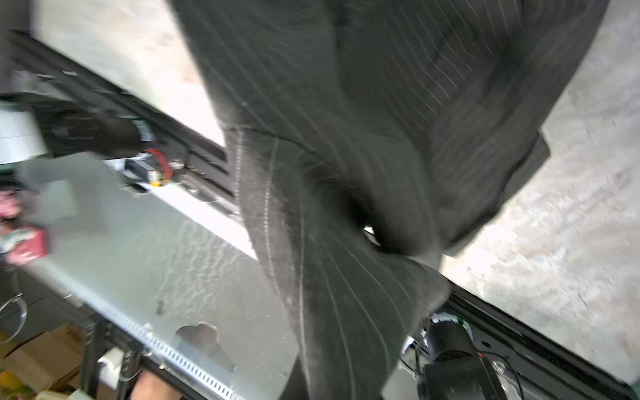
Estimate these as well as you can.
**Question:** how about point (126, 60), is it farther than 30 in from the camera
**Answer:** No

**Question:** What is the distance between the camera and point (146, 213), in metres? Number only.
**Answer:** 0.443

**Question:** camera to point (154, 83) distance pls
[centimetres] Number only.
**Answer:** 37.6

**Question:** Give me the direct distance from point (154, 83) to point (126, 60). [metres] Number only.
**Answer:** 0.062

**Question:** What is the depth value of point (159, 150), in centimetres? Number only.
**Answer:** 38.8

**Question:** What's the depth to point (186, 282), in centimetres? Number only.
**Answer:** 46.4

